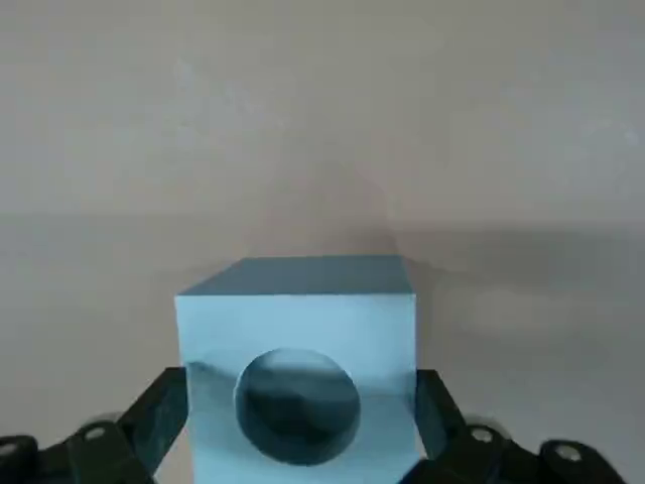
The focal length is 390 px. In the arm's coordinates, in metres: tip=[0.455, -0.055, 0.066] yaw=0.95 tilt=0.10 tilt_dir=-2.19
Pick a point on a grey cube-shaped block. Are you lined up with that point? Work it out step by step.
Grey cube-shaped block: pixel (298, 358)
Spot straight below the gripper: (304, 371)
Error right in the image ≈ -0.003 m
Error up in the image ≈ 0.005 m
Image right, in the arm's axes = (cos(yaw), sin(yaw)) = (cos(0.95), sin(0.95)) = (0.582, 0.813)
Image up, in the arm's axes = (-sin(yaw), cos(yaw)) = (-0.813, 0.582)
Move = error right * image right + error up * image up = -0.003 * (0.582, 0.813) + 0.005 * (-0.813, 0.582) = (-0.006, 0.000) m
New position = tip + move = (0.455, -0.055) + (-0.006, 0.000) = (0.449, -0.055) m
Distance to move = sqrt((-0.006)^2 + 0.000^2) = 0.006 m
Lined up (within 0.02 m)? 0.006 < 0.02, so yes
